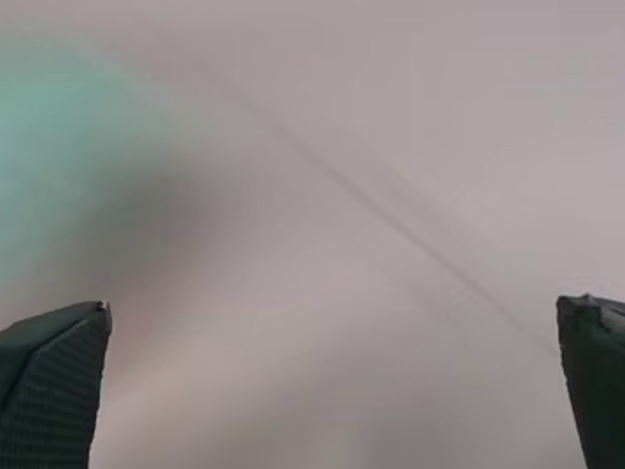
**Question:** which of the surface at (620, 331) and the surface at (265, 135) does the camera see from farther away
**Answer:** the surface at (265, 135)

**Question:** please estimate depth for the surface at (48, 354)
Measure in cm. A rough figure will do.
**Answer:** 8 centimeters

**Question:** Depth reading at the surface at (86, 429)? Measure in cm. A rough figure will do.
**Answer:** 9 centimeters

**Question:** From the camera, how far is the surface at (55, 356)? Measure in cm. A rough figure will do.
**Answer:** 8 centimeters

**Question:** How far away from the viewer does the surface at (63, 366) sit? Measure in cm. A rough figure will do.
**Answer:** 8 centimeters

